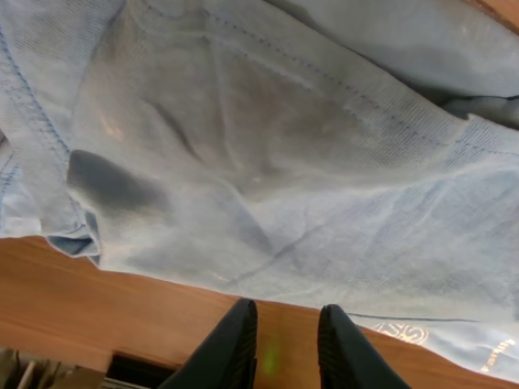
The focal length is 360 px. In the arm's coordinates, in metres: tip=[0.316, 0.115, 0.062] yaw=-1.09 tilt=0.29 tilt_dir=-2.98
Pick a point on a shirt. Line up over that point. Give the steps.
Shirt: pixel (300, 158)
Spot straight below the gripper: (304, 162)
Error right in the image ≈ -0.001 m
Error up in the image ≈ 0.016 m
Image right, in the arm's axes = (cos(yaw), sin(yaw)) = (cos(-1.09), sin(-1.09)) = (0.462, -0.887)
Image up, in the arm's axes = (-sin(yaw), cos(yaw)) = (0.887, 0.462)
Move = error right × image right + error up × image up = -0.001 × (0.462, -0.887) + 0.016 × (0.887, 0.462) = (0.014, 0.008) m
New position = tip + move = (0.316, 0.115) + (0.014, 0.008) = (0.330, 0.123) m
Length of the move = √(0.014² + 0.008²) = 0.016 m
Lined up before moving (within 0.02 m)? 0.016 < 0.02, so yes
